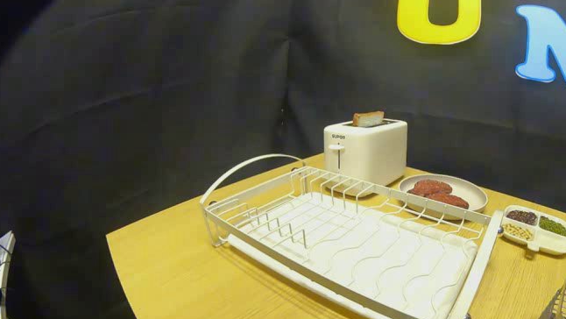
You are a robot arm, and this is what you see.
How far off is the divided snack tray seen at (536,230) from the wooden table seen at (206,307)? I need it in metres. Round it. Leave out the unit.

0.56

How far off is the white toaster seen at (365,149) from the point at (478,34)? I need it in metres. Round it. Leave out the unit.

0.51

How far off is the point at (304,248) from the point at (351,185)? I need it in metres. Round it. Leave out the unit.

0.20

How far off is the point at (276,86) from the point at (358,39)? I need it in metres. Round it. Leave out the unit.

0.36

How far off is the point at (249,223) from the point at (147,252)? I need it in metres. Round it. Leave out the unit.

0.22

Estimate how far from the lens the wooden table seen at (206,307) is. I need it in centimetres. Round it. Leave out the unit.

33

